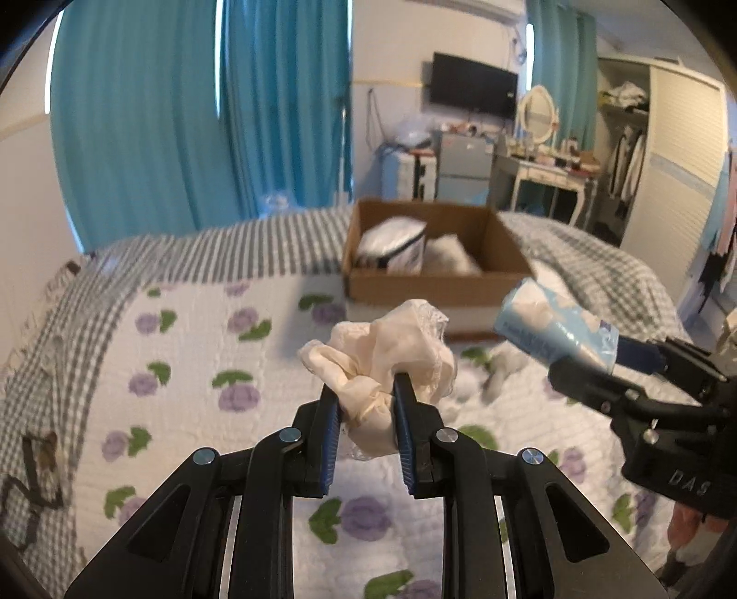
### Depth estimate for the spot at column 567, row 254, please. Measure in millimeters. No need to be exact. Digits only.
498

### Can you tell how far the quilt located at column 184, row 368 is from the camera, in millimeters? No need to be exact. Digits only.
305

### Depth of the cream cloth located at column 382, row 355 from the viewer, in millimeters? No need to be exact. Digits only.
108

### How far away from the viewer does the spot at column 295, row 531 sit, in millimeters? No need to be exact. Digits only.
188

### What is the distance between the camera and the spot at column 457, row 101, in millimeters? No need to be exact. Digits only.
1572

